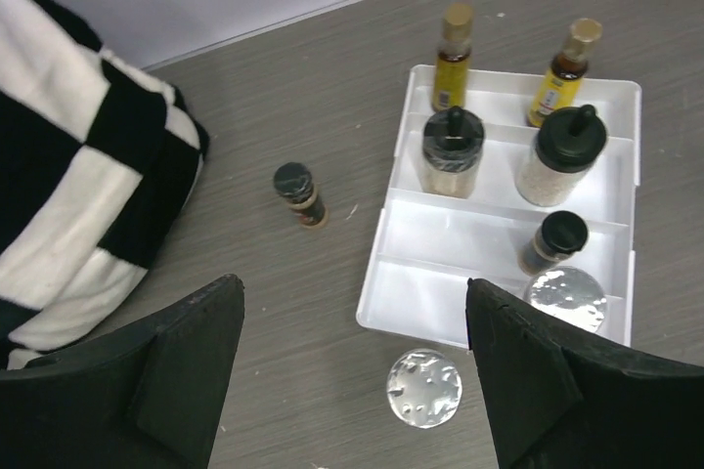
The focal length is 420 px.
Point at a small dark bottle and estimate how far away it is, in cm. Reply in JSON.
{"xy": [569, 63], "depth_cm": 42.2}
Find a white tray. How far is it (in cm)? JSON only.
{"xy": [451, 239], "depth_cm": 50.1}
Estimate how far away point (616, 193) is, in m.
0.492
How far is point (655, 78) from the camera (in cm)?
53.7
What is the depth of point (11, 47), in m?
0.345
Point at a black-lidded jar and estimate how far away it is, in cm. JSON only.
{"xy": [560, 238], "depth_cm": 37.9}
